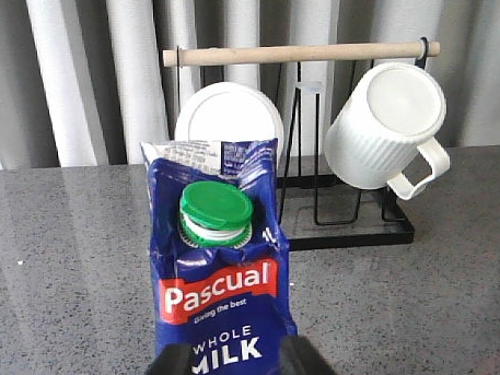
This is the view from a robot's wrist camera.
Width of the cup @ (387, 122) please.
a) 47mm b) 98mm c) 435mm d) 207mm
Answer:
b) 98mm
